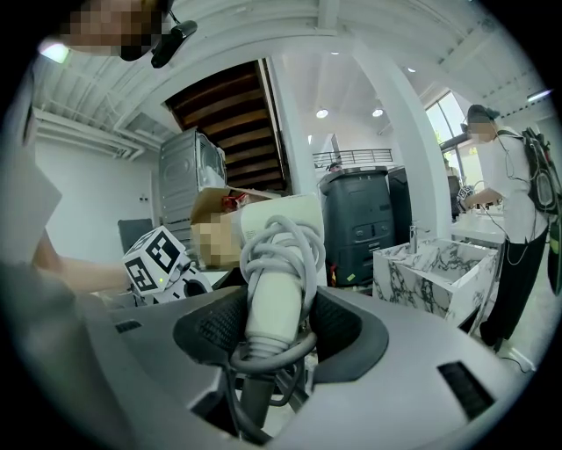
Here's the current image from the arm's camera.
Input: What's the range from the camera to the spot at pixel [216, 129], in metres? Roughly is fine.
Output: 1.5 meters
Input: Estimate depth: the spot at pixel [313, 120]. (in metres) Roughly is fine.
Output: 4.2 meters
Input: farther from camera: the handle at [274, 308] or the spot at pixel [258, 139]?
Output: the spot at pixel [258, 139]
